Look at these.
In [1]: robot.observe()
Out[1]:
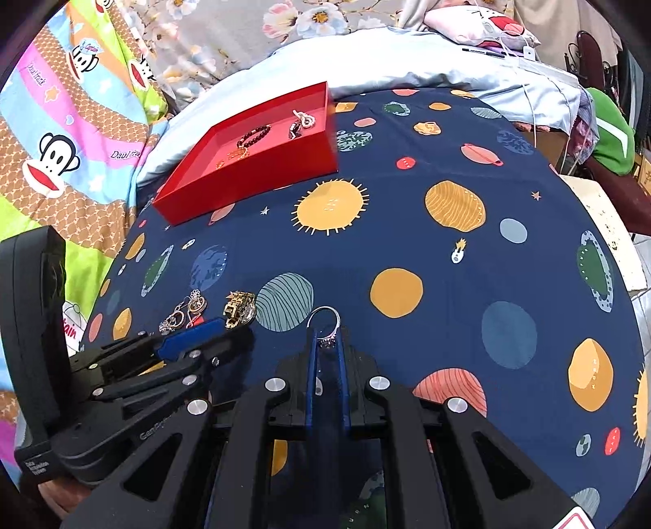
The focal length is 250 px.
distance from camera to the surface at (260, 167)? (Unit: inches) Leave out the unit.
9.4
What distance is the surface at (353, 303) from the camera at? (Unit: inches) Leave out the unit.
6.5
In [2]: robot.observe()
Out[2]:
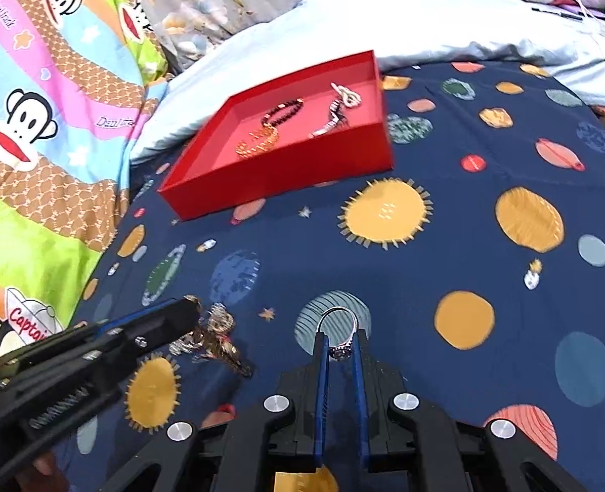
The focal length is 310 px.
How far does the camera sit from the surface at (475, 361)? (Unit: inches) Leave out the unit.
5.5
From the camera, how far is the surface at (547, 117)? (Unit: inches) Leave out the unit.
9.1
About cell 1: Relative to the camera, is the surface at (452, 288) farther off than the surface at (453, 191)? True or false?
False
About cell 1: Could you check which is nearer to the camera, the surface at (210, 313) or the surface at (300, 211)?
surface at (210, 313)
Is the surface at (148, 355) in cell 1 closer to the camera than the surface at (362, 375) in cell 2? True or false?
False
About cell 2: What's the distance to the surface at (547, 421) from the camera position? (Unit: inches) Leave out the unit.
4.0
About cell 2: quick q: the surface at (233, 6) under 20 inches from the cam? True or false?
False
